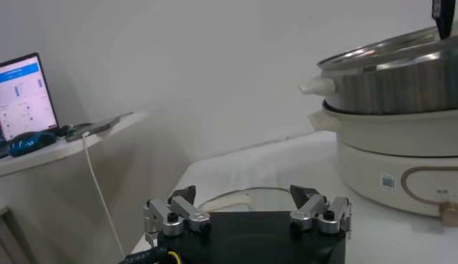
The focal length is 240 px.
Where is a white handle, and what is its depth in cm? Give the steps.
Location: (320, 86)
Endpoints: (305, 84), (335, 88)
Size in the image = sqrt((335 - 305)**2 + (88 - 84)**2) = 30 px
Actual size ~ 4.5 cm
Distance = focal length * actual size / size in the image = 240 * 4.5 / 30 = 36.0 cm
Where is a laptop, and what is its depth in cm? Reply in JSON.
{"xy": [27, 115], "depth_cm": 70.5}
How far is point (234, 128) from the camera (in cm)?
75.3
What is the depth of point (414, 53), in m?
0.241
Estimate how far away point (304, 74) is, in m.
0.682
